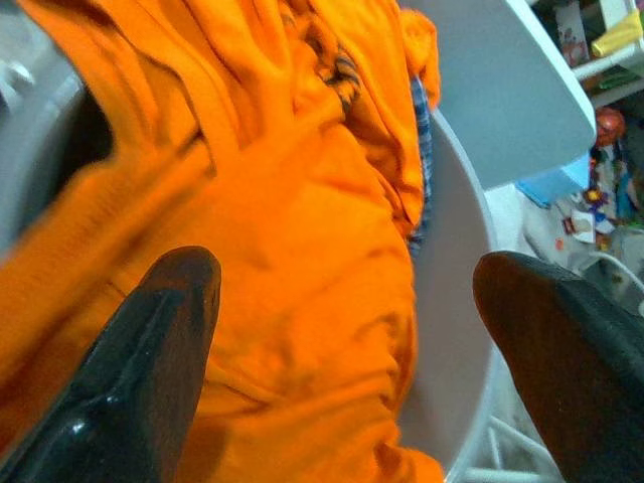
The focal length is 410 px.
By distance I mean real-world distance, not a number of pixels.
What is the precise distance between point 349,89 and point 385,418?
192 mm

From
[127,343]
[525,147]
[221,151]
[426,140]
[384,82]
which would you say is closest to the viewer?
[127,343]

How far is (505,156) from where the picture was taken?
1.412ft

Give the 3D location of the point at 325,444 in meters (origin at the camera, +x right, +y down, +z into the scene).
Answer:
(0.001, 0.098, 0.195)

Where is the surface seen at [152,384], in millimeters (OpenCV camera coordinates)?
(-26, 22, 63)

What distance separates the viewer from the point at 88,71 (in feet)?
0.519

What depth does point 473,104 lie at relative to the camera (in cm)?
38.7

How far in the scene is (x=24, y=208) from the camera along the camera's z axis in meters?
0.140

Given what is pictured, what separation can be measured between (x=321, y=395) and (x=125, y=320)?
5.59 inches

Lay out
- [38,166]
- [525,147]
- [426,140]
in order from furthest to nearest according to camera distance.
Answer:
[525,147] → [426,140] → [38,166]

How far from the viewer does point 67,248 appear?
13.5 centimetres

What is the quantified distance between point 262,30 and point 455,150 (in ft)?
0.718

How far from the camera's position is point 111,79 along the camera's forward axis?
16.1cm

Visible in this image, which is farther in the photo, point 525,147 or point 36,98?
point 525,147

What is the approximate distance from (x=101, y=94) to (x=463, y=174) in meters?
0.289

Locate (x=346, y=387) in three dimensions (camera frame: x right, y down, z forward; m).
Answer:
(0.011, 0.073, 0.202)

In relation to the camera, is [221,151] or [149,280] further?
[221,151]

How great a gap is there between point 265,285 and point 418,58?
23.3 centimetres

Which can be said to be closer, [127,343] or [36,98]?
[127,343]

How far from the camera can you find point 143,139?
6.37 inches

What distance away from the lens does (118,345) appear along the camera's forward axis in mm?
63

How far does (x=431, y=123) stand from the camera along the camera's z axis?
1.239 feet

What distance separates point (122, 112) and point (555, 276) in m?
0.160
